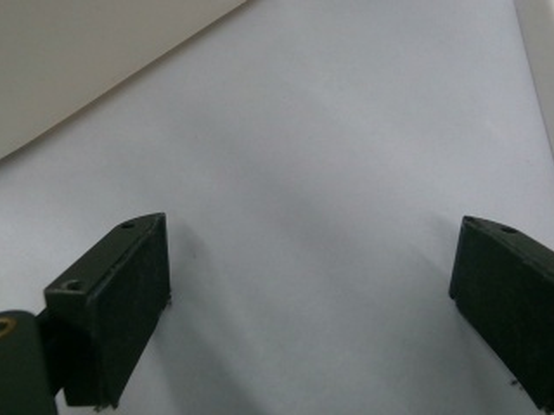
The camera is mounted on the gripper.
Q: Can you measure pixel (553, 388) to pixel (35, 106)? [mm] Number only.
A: 143
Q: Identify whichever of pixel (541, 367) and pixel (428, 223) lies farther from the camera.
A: pixel (428, 223)
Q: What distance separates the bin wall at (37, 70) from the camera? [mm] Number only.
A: 106
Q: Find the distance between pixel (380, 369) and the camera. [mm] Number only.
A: 97
